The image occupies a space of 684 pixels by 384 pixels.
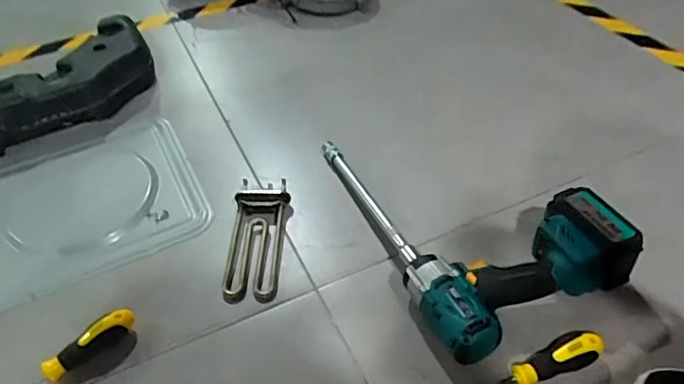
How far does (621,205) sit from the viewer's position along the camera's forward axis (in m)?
0.777

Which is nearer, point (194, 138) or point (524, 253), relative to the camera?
point (524, 253)

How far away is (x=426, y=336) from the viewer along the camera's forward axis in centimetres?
58.6

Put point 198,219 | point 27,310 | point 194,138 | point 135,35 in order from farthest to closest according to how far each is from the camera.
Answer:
1. point 135,35
2. point 194,138
3. point 198,219
4. point 27,310

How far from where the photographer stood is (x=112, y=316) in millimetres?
597

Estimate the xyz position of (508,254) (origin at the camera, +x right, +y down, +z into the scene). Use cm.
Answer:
(21.5, 8.1, 68.5)

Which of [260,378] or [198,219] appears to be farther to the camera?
[198,219]

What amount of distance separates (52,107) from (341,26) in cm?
54.4

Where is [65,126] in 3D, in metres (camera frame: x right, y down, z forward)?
(-0.447, -0.107, 0.860)

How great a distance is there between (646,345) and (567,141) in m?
0.380

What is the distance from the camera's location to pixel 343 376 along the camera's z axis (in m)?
0.570

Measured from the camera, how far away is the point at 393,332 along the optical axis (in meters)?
0.604

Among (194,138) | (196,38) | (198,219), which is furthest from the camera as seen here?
(196,38)

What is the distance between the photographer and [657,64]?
2.836 feet

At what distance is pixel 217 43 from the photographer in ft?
3.356

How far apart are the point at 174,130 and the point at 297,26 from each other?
0.385 metres

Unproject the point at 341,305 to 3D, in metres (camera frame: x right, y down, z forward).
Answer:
(-0.001, 0.135, 0.634)

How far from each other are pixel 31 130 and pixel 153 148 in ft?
0.636

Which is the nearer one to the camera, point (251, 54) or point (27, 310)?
point (27, 310)

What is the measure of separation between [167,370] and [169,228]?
216mm

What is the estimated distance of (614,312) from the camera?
23.85 inches

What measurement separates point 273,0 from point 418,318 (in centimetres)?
77.9

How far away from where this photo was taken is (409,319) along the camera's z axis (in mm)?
607
